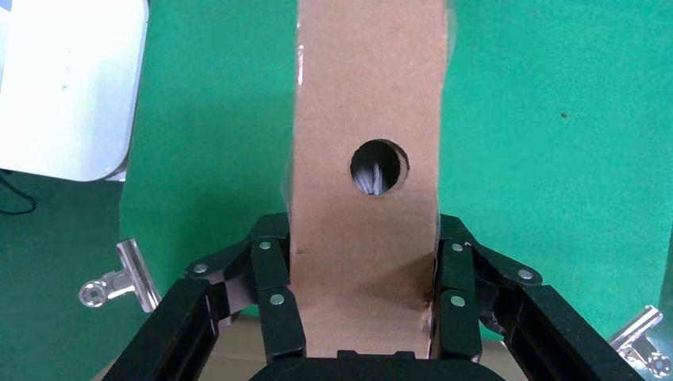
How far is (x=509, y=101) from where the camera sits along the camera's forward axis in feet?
1.123

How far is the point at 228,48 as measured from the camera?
0.352 m

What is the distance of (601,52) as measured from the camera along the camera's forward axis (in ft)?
1.113

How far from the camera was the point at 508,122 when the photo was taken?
0.343m

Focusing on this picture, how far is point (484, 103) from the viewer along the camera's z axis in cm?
34.3

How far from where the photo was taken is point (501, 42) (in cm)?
34.2

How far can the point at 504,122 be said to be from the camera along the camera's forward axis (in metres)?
0.343

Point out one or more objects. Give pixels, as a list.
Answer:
- box [366, 199]
